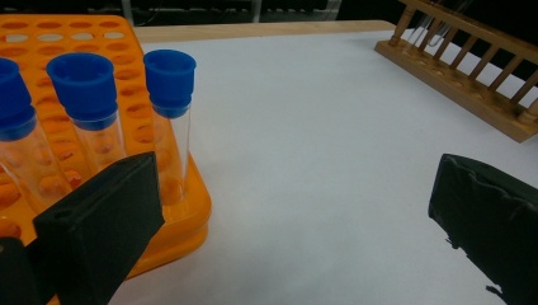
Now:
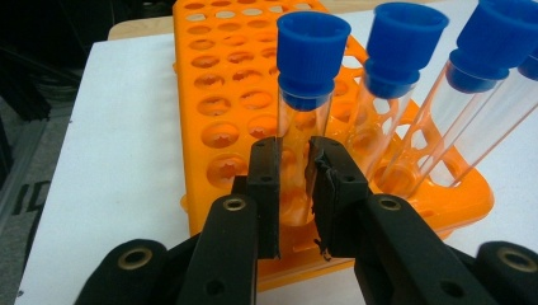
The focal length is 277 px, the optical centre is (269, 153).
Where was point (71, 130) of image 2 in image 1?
out of view
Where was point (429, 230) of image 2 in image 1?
on the gripper
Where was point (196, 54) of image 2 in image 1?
out of view
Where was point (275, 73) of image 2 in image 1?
[49, 102]
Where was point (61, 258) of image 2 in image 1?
out of view
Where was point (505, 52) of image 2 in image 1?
[74, 101]
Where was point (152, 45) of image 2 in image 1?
out of view
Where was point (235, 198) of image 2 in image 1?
on the gripper
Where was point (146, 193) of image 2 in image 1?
out of view
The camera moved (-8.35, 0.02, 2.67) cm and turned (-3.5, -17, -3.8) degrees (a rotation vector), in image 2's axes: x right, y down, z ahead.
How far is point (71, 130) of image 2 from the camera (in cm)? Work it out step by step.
Same point in image 1: out of view, so can't triangulate
Depth ~ 20.5 cm
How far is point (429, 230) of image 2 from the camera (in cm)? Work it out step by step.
Same point in image 1: it moves with the camera, so can't triangulate
Depth ~ 6.1 cm
